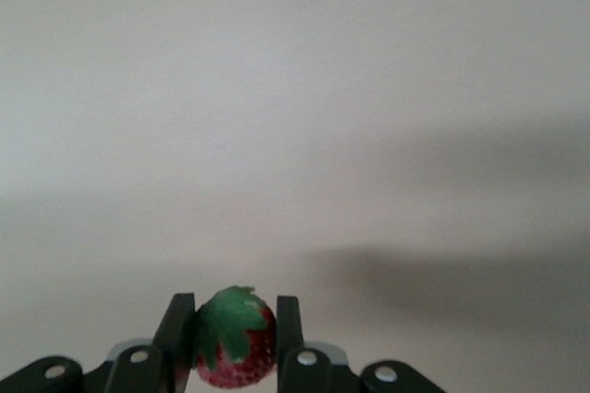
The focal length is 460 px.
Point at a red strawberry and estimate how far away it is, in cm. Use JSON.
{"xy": [234, 349], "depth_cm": 13.8}
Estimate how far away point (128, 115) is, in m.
0.263
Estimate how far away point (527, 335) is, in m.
0.213
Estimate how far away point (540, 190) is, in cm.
20.6
